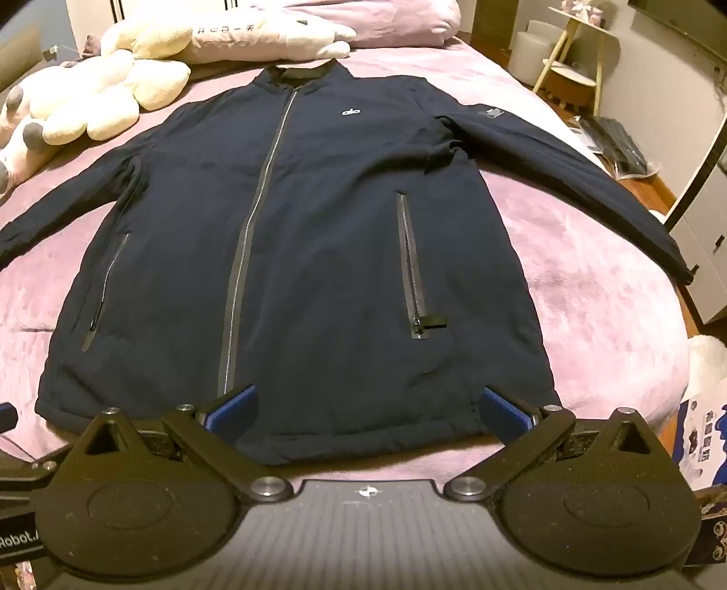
depth of pixel column 163, row 332 (centimetres) = 27.8
distance from pixel column 585, row 306 to pixel column 334, row 240 (centimetres) = 27.3
pixel column 585, row 306 range from camera (centimetres) = 31.2
estimated depth of pixel column 630, row 282 (centimetres) = 32.7
pixel column 334, row 240 camera range (centimetres) = 31.5
pixel column 162, row 444 depth value (centimetres) = 7.3
